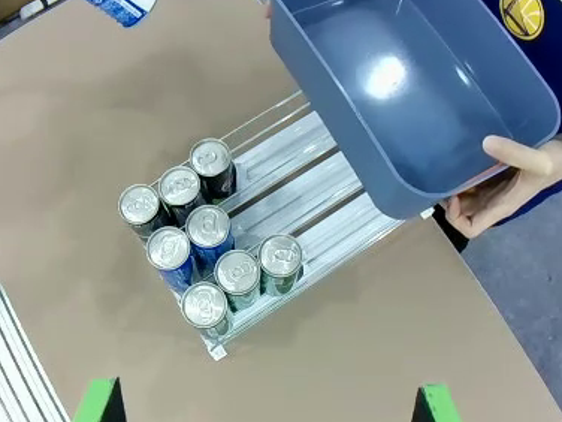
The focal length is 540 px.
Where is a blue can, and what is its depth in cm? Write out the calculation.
Location: (208, 223)
Edges: (201, 207), (219, 258)
Size in the image = √((219 − 201)² + (258 − 207)²) = 54 px
Real size ≈ 6.3 cm
Depth = focal length × real size / size in the image = 540 × 6.3 / 54 = 63.0 cm
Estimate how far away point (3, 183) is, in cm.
79.4
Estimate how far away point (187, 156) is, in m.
0.798
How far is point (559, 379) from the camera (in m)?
1.568
